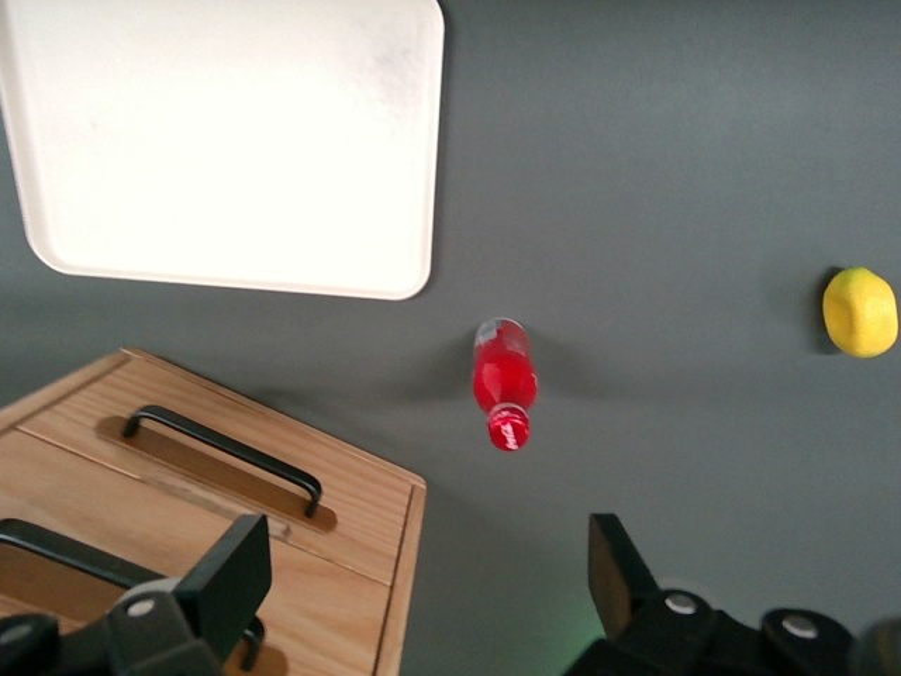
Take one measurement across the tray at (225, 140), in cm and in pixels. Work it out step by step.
Real size ≈ 38.2 cm
Opposite edges: (10, 150), (437, 150)
Apparent size = 437 − 10 = 427 px
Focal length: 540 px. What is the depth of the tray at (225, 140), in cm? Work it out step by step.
Depth = focal length × real size / apparent size = 540 × 38.2 / 427 = 48.3 cm
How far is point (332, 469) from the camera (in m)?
0.52
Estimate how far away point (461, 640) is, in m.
0.66
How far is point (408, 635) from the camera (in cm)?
66.2
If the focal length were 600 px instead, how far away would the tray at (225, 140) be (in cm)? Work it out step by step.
Depth = focal length × real size / apparent size = 600 × 38.2 / 427 = 53.7 cm
